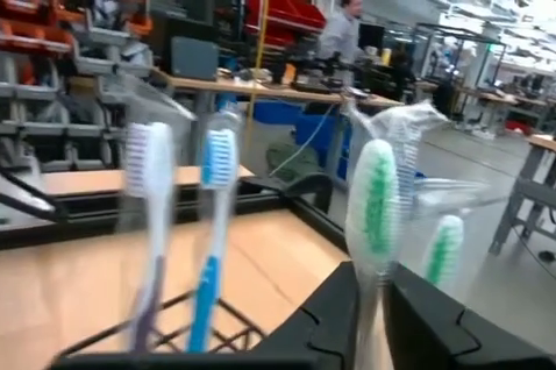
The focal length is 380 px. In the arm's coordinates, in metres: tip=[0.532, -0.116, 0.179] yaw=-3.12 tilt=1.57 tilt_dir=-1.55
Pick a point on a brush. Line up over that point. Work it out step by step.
Brush: at (150, 153)
Spot straight below the gripper: (368, 274)
Gap right in the picture: about -0.083 m
Gap up in the picture: about 0.046 m
Picture right, in the arm's axes = (cos(yaw), sin(yaw)) = (cos(-3.12), sin(-3.12)) = (-1.000, -0.022)
Picture up, in the arm's axes = (-sin(yaw), cos(yaw)) = (0.022, -1.000)
Move = gap right * picture right + gap up * picture up = -0.083 * (-1.000, -0.022) + 0.046 * (0.022, -1.000) = (0.084, -0.044) m
New position = tip + move = (0.532, -0.116) + (0.084, -0.044) = (0.616, -0.160) m
Distance to move = sqrt(0.084^2 + (-0.044)^2) = 0.095 m
Lined up to begin with (within 0.02 m)? 0.095 >= 0.02, so no
